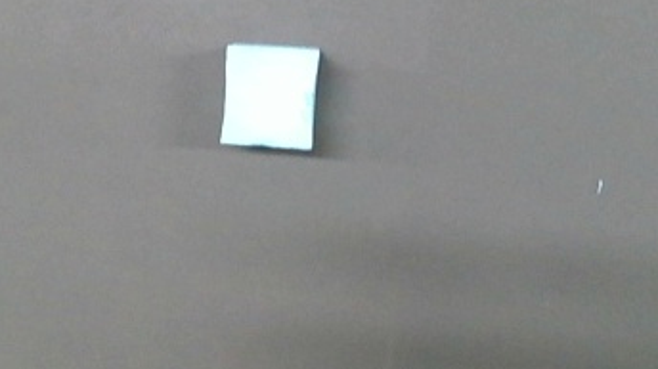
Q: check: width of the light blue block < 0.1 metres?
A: Yes.
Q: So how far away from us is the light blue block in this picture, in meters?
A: 0.508 metres.
